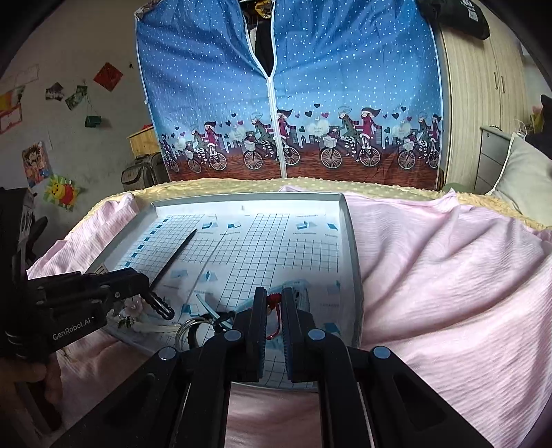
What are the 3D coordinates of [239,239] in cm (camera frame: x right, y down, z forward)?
(-4.3, -0.1, 27.9)

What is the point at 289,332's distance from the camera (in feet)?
0.274

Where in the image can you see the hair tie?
(161, 306)

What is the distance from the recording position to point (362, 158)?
80.6 centimetres

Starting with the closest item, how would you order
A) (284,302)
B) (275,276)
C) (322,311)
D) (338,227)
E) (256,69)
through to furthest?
(284,302)
(322,311)
(275,276)
(338,227)
(256,69)

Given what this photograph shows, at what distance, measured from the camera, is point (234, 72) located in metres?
0.718

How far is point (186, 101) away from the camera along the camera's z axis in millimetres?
849

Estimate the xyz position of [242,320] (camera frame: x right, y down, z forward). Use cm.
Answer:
(-1.4, 3.6, 9.0)

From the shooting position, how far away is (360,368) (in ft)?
0.210

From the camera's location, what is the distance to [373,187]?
0.357 metres

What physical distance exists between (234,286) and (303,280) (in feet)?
0.237

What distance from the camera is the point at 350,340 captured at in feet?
0.447

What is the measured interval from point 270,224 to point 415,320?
0.727ft

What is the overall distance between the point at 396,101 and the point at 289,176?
61.0 centimetres

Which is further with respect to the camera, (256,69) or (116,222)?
(256,69)

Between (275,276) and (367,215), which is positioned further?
(367,215)

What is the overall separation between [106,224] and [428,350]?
492 mm
